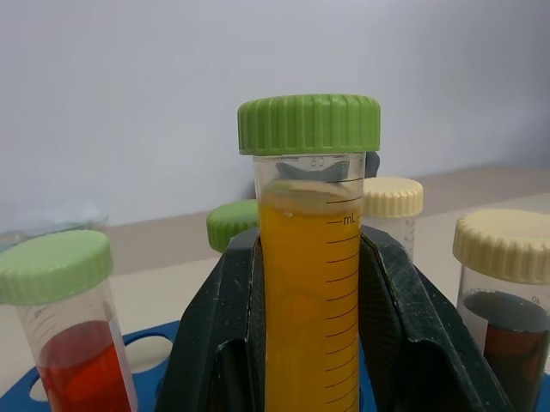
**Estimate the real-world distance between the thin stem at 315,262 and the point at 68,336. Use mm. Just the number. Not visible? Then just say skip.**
skip

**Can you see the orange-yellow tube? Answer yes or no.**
yes

